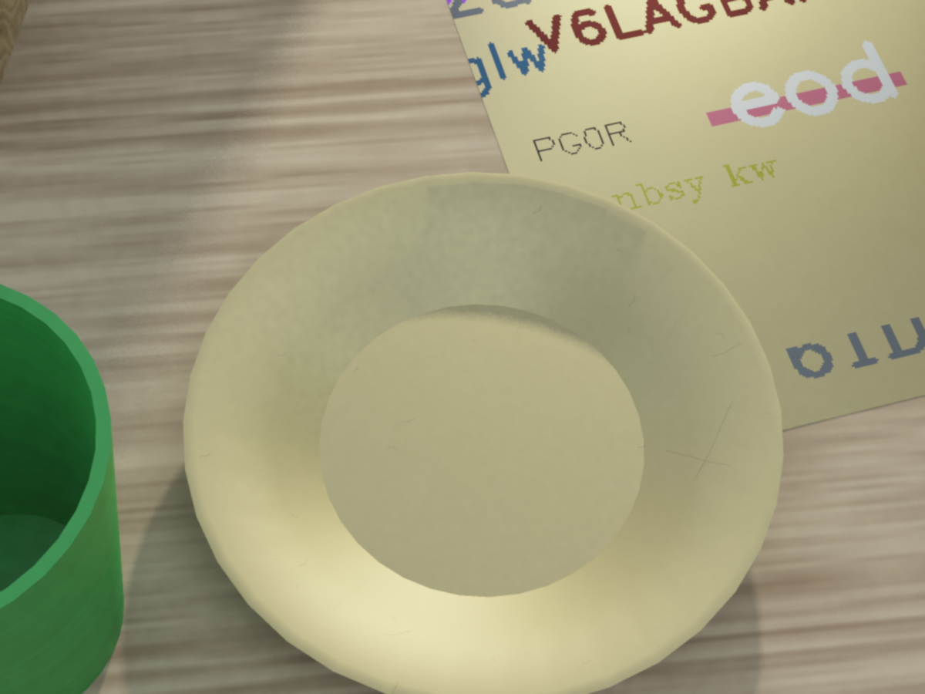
**Give the 3D distance separating point column 701, row 612 and the plate located at column 482, row 438. Measure in millimetres. Digits only.**
77

**please estimate depth for point column 104, row 440
Measure in millimetres. Digits only.**
322

**I'd like to know the distance between point column 104, row 440 and point column 90, row 636. Measure in millimetres. Digits only.**
66

**Tell me how far into the scene the plate located at column 482, row 438 sits, measured from the camera. Measure in millimetres. Digits only.**
427

**Could you tell me how far apart point column 693, row 310 and point column 261, row 349 really are? Measure in millimetres. Digits only.**
118

